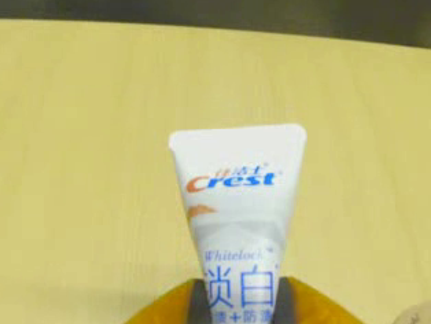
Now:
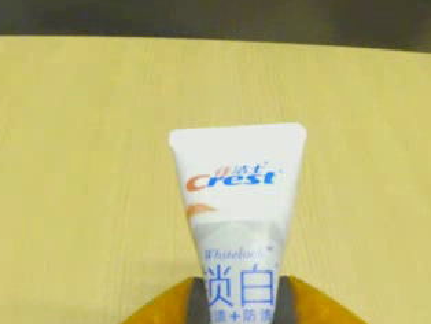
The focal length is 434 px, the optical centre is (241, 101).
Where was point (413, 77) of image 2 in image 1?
[392, 71]
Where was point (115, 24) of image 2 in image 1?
[131, 12]
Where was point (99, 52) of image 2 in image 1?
[117, 40]
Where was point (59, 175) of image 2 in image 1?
[87, 148]
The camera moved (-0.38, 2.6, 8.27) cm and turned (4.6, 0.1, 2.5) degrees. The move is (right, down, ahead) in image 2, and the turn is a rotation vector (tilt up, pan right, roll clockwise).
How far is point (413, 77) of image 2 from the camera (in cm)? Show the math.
In image 1: (392, 71)
Lens distortion: too large to triangulate
Depth ~ 53.8 cm
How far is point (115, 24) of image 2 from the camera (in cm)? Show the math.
In image 1: (131, 12)
Lens distortion: too large to triangulate
Depth ~ 58.5 cm
